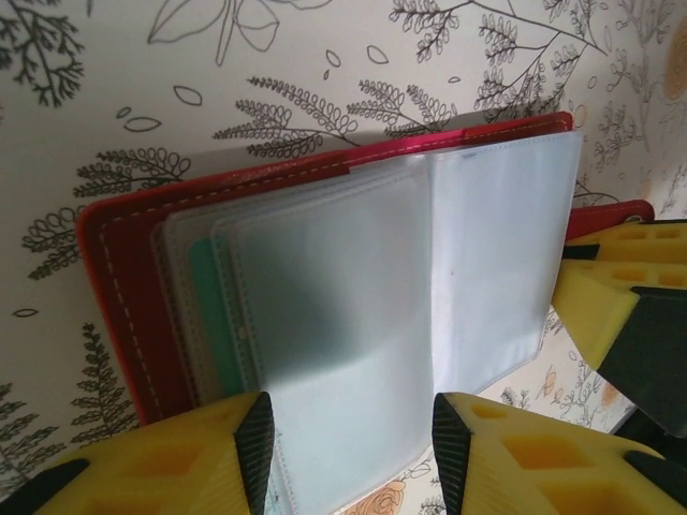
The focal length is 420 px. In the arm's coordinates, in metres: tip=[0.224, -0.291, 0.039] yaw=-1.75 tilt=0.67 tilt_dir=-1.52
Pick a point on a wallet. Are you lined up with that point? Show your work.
Wallet: at (356, 283)
Spot straight below the gripper: (324, 385)
Gap right in the picture ≈ 0.009 m
Gap up in the picture ≈ 0.026 m
Picture right, in the arm's axes = (cos(yaw), sin(yaw)) = (cos(-1.75), sin(-1.75)) = (-0.178, -0.984)
Picture up, in the arm's axes = (-sin(yaw), cos(yaw)) = (0.984, -0.178)
Move = gap right * picture right + gap up * picture up = 0.009 * (-0.178, -0.984) + 0.026 * (0.984, -0.178) = (0.024, -0.013) m
Target = tip + move = (0.224, -0.291) + (0.024, -0.013) = (0.248, -0.304) m
Distance to move = sqrt(0.024^2 + (-0.013)^2) = 0.027 m
Lined up (within 0.02 m)? 0.027 >= 0.02, so no
